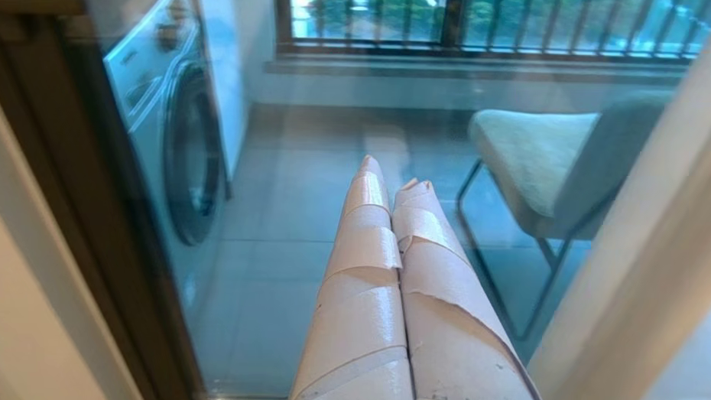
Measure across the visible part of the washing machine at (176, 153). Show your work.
True size: about 12.2 cm
Edges: (138, 165), (220, 140)
Size in the image = sqrt((220 - 138)^2 + (165 - 140)^2) = 86 px
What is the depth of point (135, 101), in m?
0.62
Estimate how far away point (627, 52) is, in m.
0.57
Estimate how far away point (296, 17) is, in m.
0.56
